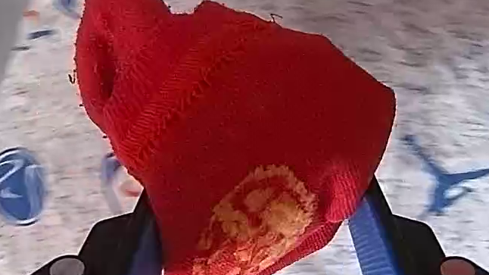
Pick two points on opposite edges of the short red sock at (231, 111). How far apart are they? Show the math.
Physical size: about 6.2 cm
Edge pixels: (119, 162), (350, 59)
Size in pixels = sqrt((350 - 119)^2 + (162 - 59)^2) = 253 px
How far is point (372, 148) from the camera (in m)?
0.107
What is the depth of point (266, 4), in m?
0.210
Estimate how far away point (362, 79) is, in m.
0.115
